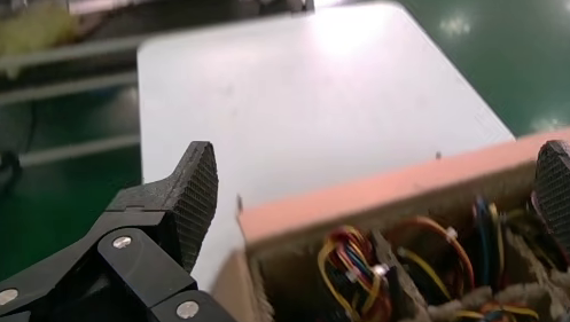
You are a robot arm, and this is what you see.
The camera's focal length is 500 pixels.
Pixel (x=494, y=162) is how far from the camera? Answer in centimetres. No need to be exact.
The depth is 40cm.
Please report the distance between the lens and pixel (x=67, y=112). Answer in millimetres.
It's roughly 2106mm from the lens.
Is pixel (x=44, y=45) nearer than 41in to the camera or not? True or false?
False.
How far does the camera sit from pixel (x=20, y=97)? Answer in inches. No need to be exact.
About 63in.
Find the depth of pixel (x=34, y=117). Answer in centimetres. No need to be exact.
210cm.
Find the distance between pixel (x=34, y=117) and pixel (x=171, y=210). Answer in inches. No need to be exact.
I'd say 87in.
